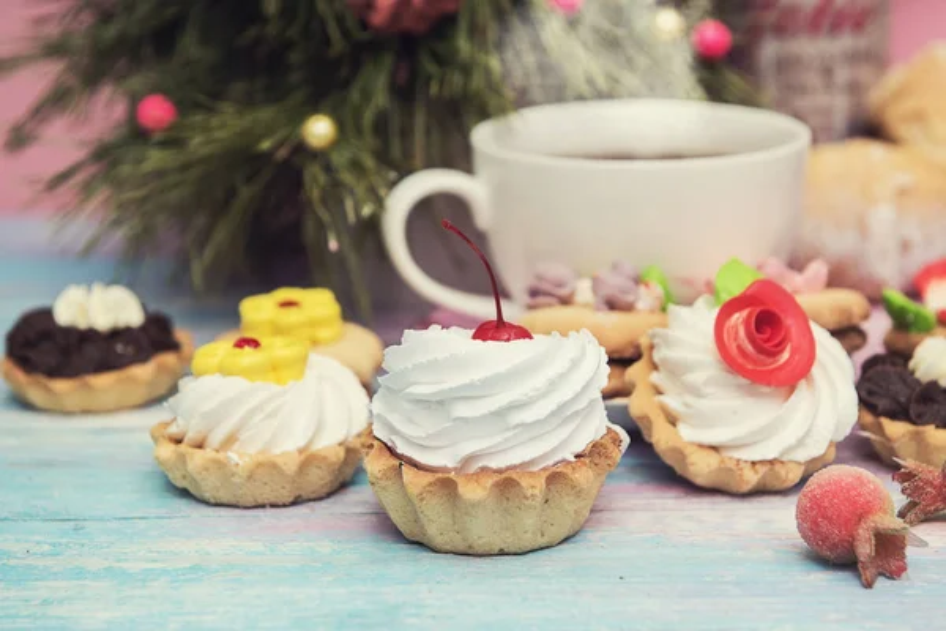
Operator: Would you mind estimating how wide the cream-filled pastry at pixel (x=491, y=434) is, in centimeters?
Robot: I'd estimate 6.0 centimeters.
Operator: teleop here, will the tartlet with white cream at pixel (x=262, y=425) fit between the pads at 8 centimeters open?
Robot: yes
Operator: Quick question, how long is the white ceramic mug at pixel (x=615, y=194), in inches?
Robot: 4.8 inches end to end.
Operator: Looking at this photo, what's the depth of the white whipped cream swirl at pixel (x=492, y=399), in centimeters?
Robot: 50.1 centimeters.
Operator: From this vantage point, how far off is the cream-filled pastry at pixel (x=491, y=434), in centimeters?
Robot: Somewhere near 50.1 centimeters.
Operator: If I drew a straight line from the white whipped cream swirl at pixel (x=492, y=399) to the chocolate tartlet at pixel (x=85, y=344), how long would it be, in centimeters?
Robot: Around 15.7 centimeters.
